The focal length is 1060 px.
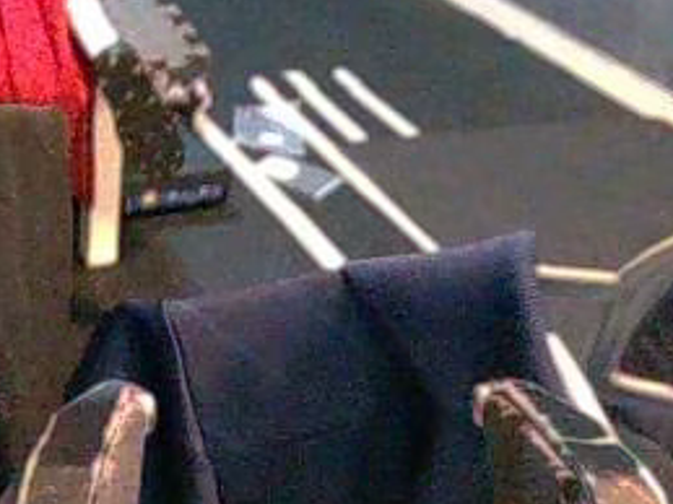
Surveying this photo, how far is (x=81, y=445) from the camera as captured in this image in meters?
0.091

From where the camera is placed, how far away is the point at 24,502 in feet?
0.274

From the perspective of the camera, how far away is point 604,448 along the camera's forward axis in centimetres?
9.3

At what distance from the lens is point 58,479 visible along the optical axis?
86mm

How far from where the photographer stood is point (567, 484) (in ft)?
0.302
